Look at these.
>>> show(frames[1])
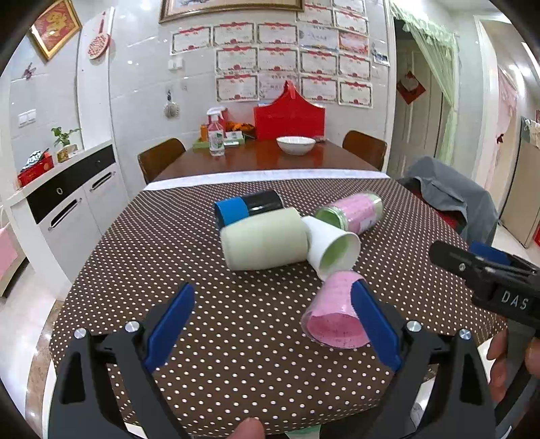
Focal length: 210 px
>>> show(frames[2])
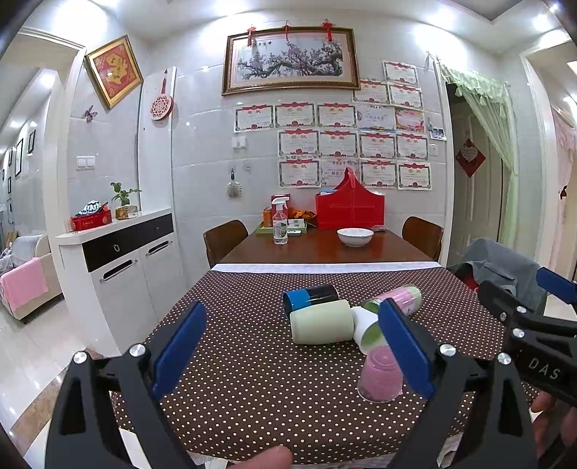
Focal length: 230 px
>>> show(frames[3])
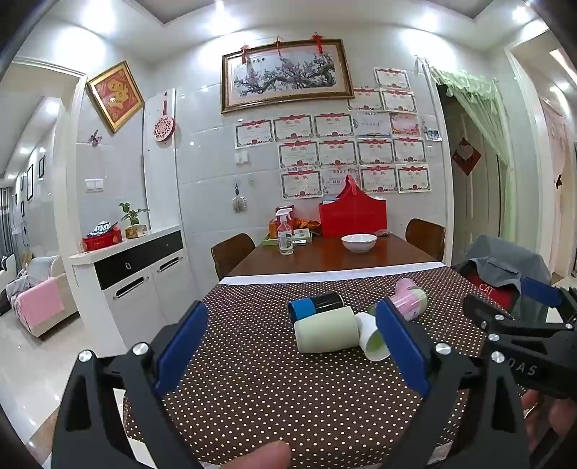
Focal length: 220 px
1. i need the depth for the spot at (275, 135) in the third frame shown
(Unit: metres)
That's 1.431 m.
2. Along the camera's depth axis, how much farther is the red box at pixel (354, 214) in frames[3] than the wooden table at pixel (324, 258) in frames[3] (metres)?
Roughly 0.368 m farther from the camera.
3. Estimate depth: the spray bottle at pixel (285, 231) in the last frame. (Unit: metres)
It's roughly 1.052 m from the lens.
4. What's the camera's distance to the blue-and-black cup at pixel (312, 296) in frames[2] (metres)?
The depth is 0.456 m.
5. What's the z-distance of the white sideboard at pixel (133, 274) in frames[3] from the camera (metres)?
It's 1.061 m away.
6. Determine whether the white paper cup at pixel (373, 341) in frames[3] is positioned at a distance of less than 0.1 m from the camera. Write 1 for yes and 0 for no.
0
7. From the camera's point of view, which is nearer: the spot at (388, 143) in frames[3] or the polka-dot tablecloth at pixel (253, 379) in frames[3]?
Looks like the polka-dot tablecloth at pixel (253, 379) in frames[3].
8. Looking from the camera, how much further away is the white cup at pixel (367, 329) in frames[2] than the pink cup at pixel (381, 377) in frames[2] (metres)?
0.097 m behind.
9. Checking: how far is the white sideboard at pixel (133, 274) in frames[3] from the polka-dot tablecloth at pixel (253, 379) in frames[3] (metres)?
It comes to 1.135 m.
